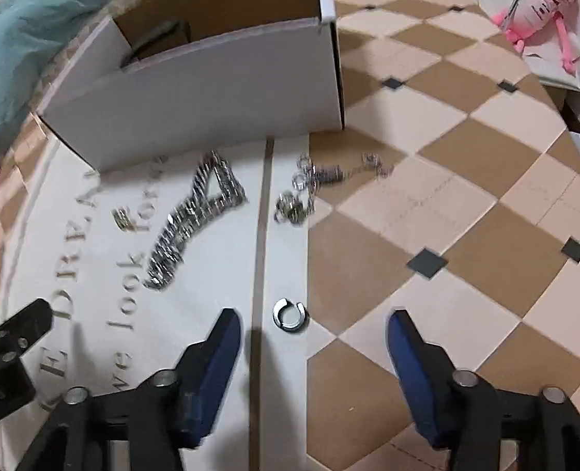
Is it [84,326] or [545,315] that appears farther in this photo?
[84,326]

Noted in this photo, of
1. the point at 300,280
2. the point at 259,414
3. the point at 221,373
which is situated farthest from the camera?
the point at 300,280

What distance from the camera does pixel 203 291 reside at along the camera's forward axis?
14.9 cm

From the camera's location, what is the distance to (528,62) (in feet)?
1.600

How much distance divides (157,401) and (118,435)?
18mm

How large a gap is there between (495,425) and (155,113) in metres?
0.195

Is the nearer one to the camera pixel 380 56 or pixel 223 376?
pixel 223 376

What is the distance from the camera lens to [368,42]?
0.678 feet

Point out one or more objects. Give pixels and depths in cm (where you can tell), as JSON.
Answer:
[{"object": "table", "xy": [471, 215], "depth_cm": 13.6}, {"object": "open silver ring", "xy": [290, 314]}, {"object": "small gold-toned ring", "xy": [123, 220]}, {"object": "white cardboard box", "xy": [213, 101], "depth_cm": 15.2}, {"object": "heavy chain", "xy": [192, 215]}]

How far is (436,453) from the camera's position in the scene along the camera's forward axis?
97mm

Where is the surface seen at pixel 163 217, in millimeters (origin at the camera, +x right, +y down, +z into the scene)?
(-73, -10, 174)

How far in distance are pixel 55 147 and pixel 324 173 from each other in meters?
0.271

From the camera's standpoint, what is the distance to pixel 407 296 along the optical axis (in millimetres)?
128

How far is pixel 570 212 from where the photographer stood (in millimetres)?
122

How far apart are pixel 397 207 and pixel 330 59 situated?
7.7 centimetres

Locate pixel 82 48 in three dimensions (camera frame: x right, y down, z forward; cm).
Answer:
(-15.9, -13.9, 17.1)

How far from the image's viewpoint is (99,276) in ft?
0.550

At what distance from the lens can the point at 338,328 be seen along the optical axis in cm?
12.9
